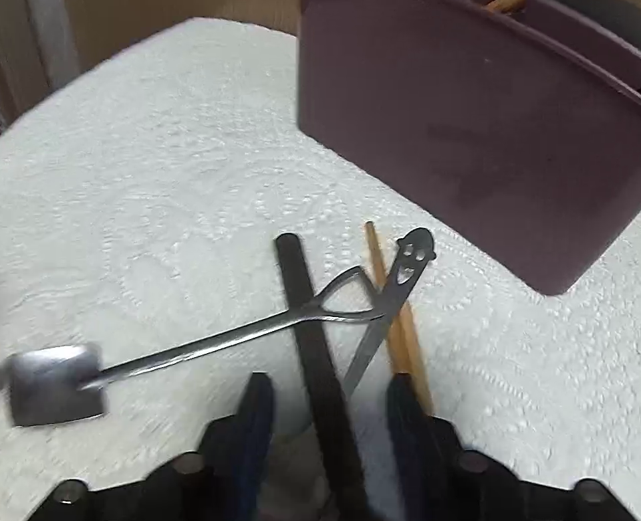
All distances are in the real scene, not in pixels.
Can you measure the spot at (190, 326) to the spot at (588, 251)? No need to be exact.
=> about 17 centimeters
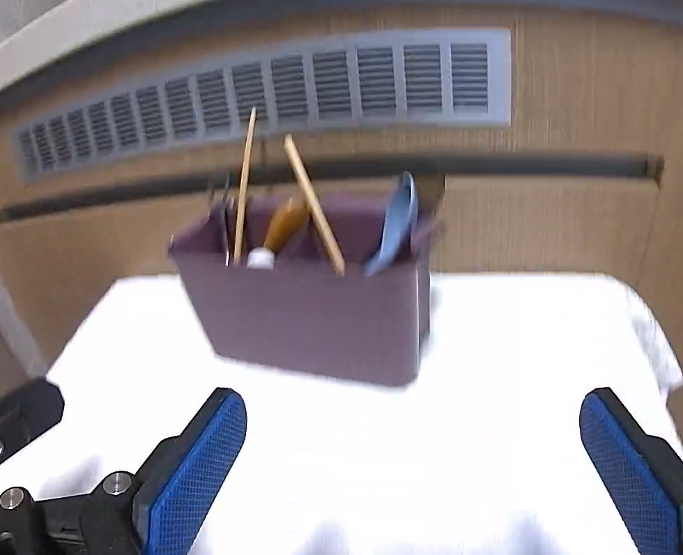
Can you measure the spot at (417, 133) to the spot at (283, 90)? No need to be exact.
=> about 12 centimeters
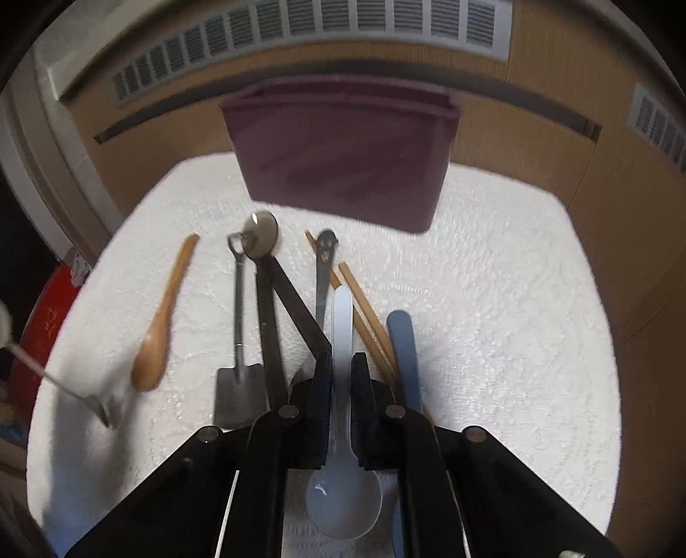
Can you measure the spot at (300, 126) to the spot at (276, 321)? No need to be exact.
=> about 14 centimeters
